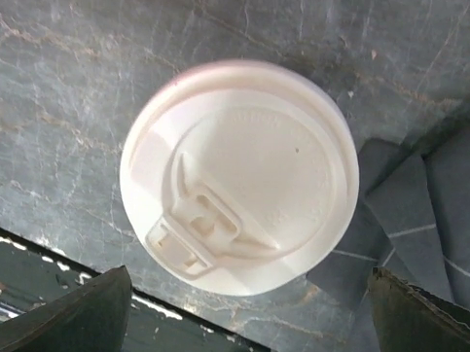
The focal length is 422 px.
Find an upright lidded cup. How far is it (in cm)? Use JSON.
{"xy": [239, 173], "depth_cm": 14.4}
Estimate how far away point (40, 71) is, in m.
0.247
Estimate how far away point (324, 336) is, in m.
0.327
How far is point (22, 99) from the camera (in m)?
0.255
